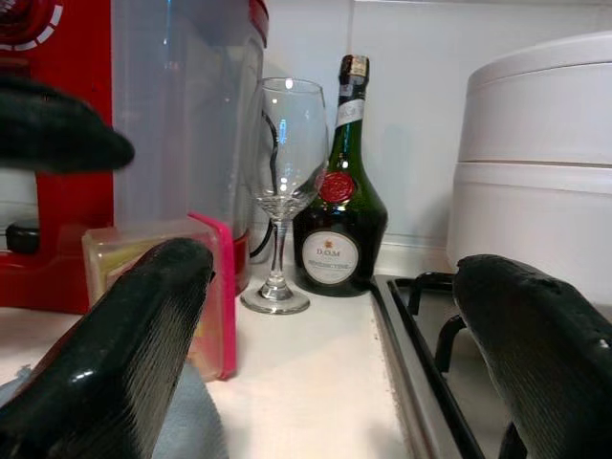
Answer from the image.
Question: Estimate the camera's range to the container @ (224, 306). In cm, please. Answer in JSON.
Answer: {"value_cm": 21.2}

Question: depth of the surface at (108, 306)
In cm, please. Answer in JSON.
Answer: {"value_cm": 6.3}

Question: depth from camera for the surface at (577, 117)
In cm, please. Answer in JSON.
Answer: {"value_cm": 22.7}

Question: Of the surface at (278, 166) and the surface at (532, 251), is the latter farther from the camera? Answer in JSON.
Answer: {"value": false}

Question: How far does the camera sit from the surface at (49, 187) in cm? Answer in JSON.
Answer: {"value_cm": 28.9}

